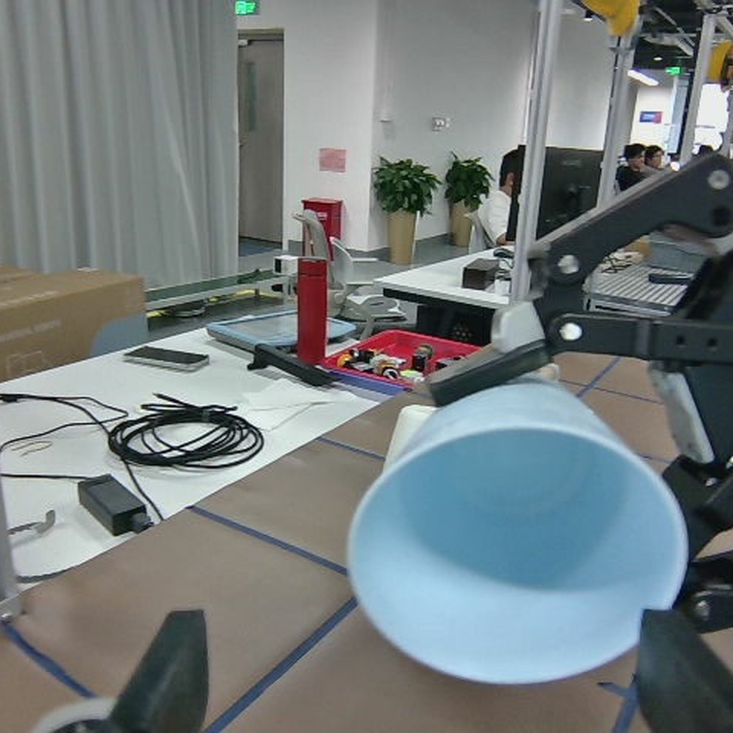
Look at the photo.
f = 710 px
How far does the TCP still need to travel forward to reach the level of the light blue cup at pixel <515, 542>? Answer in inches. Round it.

3 inches

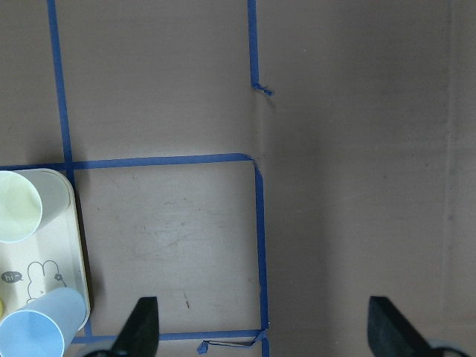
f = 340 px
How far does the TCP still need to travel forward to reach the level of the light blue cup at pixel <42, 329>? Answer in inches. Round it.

10 inches

